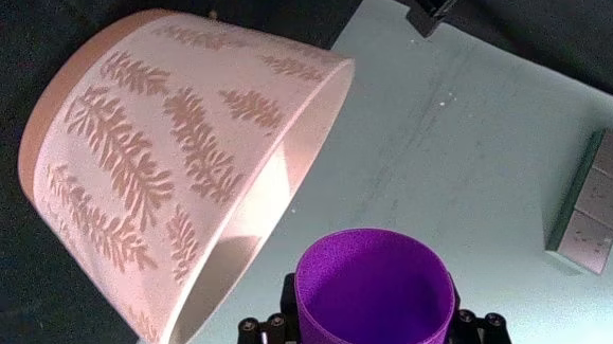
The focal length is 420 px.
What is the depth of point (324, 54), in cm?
15.1
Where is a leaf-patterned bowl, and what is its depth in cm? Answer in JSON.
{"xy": [160, 145], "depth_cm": 12.0}
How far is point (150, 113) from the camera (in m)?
0.124
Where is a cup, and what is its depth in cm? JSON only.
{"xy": [373, 304], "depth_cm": 16.4}
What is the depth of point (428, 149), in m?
0.797
